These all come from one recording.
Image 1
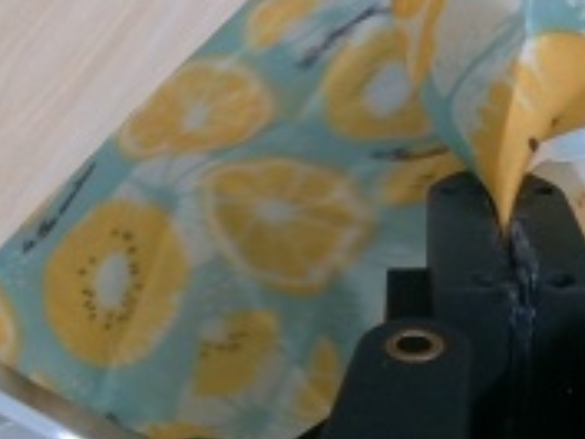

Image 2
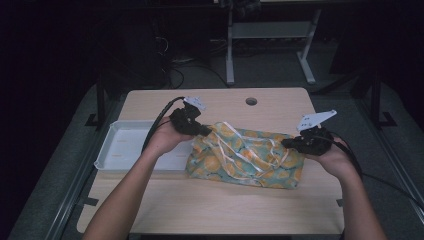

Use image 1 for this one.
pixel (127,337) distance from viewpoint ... 9.2 inches
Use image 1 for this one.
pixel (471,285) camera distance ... 3.2 inches
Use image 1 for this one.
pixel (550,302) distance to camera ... 3.0 inches
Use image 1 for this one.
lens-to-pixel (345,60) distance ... 9.7 inches
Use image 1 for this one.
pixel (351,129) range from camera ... 9.3 inches
